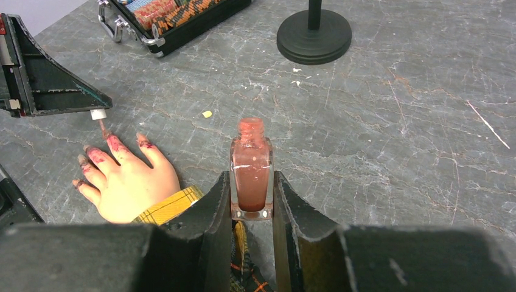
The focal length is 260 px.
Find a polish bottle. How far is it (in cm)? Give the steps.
Position in the image: (251, 167)
Opposite edges: (251, 117), (251, 219)
Span in pixels = 219 - 117 = 102 px
Actual span ≈ 4.7 cm
Distance from the camera = focal length · actual span / span in pixels = 260 · 4.7 / 102 = 12.0 cm
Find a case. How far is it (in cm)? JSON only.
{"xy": [176, 38], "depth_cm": 41.4}
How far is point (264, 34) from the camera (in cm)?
42.0
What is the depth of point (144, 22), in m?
0.42
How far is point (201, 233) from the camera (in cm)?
6.6
